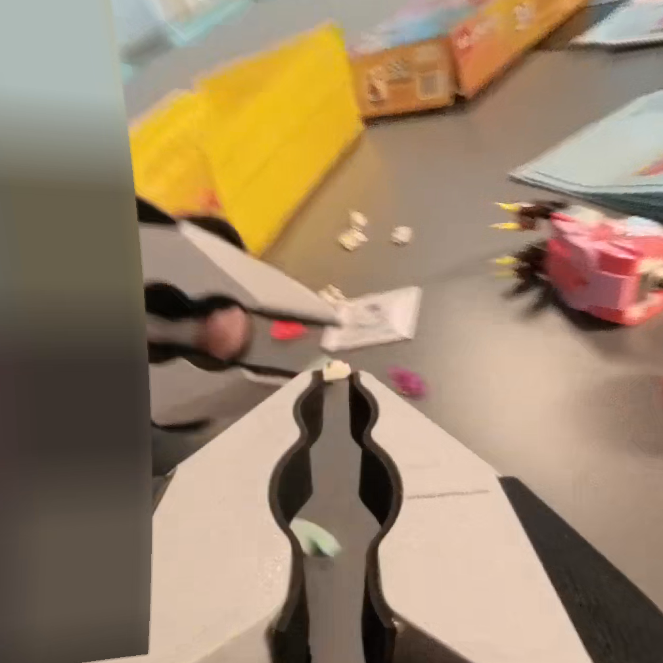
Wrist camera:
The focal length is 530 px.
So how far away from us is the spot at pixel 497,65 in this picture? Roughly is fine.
about 24in
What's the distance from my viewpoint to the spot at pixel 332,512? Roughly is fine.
about 9in
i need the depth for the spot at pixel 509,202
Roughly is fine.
about 15in
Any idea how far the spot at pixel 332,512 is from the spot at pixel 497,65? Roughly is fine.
about 22in
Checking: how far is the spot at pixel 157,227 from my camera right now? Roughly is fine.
about 7in
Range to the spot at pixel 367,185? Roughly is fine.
about 21in
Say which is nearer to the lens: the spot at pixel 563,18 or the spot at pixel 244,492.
the spot at pixel 244,492
